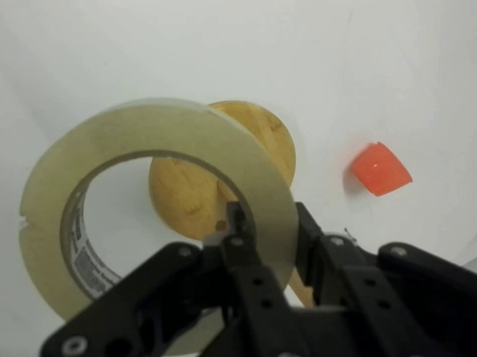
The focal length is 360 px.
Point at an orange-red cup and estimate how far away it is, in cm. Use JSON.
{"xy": [380, 169], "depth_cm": 40.4}
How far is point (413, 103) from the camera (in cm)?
42.2
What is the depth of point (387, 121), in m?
0.425
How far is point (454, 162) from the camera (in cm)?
48.7
